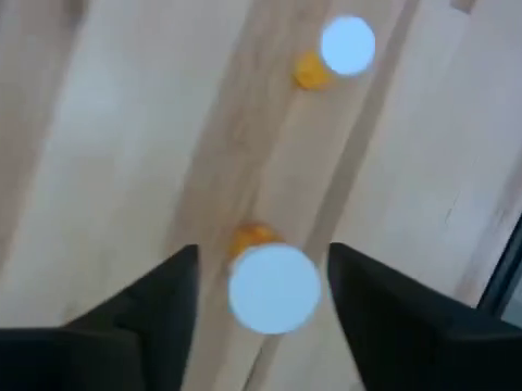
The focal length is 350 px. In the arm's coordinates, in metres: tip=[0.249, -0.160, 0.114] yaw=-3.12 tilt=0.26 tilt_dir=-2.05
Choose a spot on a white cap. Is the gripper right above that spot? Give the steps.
White cap: pixel (274, 280)
Spot straight below the gripper: (223, 204)
Error right in the picture ≈ 0.018 m
Error up in the picture ≈ -0.030 m
Picture right, in the arm's axes = (cos(yaw), sin(yaw)) = (cos(-3.12), sin(-3.12)) = (-1.000, -0.022)
Picture up, in the arm's axes = (-sin(yaw), cos(yaw)) = (0.022, -1.000)
Move = error right · picture right + error up · picture up = 0.018 · (-1.000, -0.022) + (-0.030) · (0.022, -1.000) = (-0.019, 0.030) m
Goal = tip + move = (0.249, -0.160) + (-0.019, 0.030) = (0.230, -0.130) m
Distance to move = √((-0.019)² + 0.030²) = 0.036 m
Lined up (within 0.02 m)? 0.036 ≥ 0.02, so no
